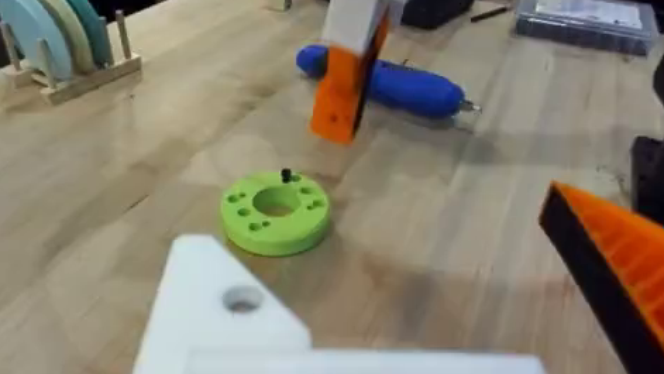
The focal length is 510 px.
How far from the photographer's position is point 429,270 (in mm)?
395

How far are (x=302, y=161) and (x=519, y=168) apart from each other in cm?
21.3

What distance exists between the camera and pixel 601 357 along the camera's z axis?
345 millimetres

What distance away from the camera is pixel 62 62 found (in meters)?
0.530

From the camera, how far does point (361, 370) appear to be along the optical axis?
10.3 centimetres

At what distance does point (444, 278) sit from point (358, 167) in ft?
0.485

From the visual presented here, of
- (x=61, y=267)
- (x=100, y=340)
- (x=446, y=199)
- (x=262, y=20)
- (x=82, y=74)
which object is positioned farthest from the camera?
(x=262, y=20)

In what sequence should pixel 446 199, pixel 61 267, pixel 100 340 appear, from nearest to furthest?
1. pixel 100 340
2. pixel 61 267
3. pixel 446 199

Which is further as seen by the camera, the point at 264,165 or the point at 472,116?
the point at 472,116

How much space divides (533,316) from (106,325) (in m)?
0.289

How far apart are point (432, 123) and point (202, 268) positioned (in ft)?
1.523

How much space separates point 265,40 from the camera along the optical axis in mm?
723

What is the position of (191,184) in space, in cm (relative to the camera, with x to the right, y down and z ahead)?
(-12.6, -0.3, 45.4)

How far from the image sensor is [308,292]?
1.205 feet

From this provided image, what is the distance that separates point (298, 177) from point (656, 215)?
30.5cm

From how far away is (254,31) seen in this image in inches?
29.50

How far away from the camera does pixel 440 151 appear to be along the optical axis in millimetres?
527

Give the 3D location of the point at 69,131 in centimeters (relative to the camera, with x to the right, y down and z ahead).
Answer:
(-26.5, -5.6, 50.6)

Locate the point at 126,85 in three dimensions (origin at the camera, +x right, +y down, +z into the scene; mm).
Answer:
(-243, -120, 592)

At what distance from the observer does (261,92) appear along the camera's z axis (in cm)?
59.8

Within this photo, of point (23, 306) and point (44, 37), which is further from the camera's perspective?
point (44, 37)

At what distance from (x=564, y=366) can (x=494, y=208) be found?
0.510ft

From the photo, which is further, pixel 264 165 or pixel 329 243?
pixel 264 165
